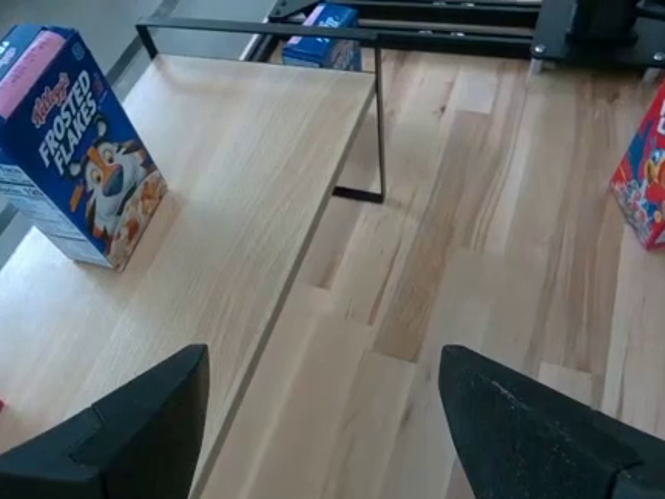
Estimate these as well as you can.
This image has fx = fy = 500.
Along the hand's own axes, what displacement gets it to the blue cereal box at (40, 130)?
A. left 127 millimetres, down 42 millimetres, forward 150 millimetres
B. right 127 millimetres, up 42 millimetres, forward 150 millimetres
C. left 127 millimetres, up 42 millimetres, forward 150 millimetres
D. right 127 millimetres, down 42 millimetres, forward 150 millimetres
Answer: C
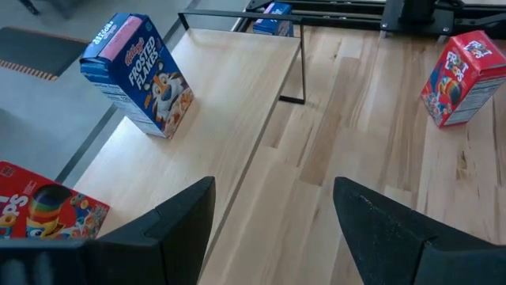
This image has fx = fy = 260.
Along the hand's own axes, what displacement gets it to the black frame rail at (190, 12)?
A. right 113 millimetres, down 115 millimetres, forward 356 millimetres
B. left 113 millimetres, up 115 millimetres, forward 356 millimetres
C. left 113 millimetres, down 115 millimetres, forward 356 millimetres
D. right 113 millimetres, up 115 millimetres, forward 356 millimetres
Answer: B
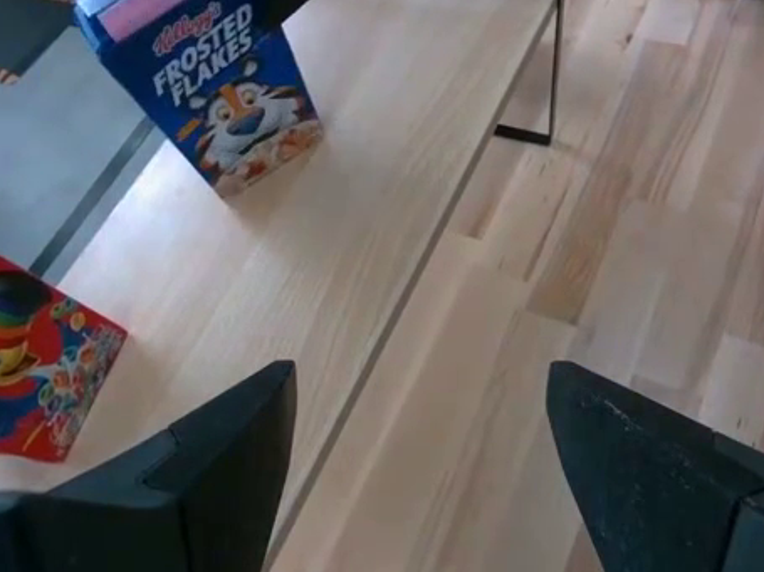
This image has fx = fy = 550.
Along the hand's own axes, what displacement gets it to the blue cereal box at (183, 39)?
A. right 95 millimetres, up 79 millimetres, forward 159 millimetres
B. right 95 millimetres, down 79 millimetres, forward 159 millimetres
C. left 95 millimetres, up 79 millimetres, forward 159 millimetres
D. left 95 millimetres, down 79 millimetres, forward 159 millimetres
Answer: C
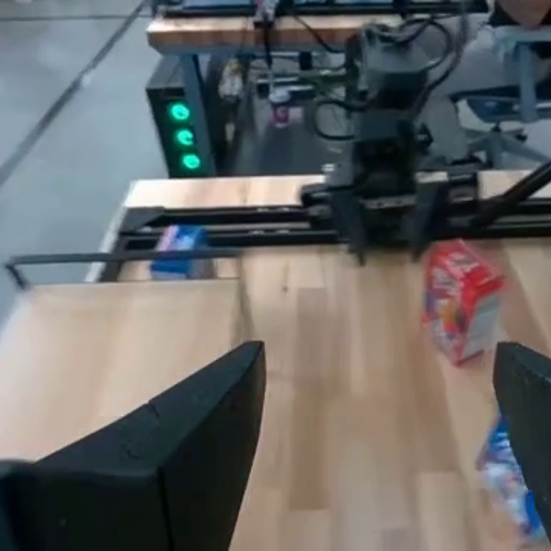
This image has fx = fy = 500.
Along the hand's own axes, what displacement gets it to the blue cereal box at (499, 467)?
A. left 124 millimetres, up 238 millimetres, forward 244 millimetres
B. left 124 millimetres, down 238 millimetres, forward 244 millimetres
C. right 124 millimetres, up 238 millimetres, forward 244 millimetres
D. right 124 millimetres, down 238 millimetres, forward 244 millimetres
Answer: D
